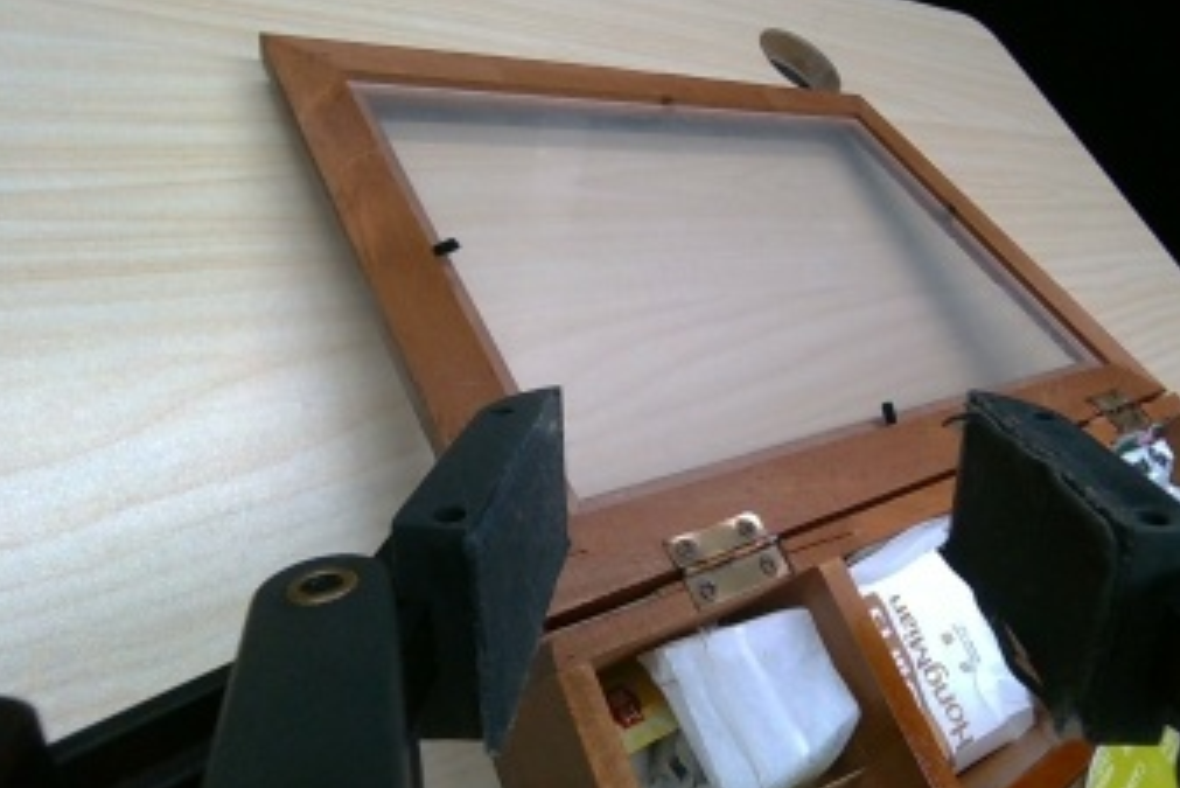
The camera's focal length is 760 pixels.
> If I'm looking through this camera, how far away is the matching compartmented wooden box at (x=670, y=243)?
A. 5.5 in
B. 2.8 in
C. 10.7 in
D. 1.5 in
C
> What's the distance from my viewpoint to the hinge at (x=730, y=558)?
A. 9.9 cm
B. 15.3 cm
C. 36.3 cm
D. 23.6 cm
B
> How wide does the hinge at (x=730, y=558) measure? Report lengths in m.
0.015 m.
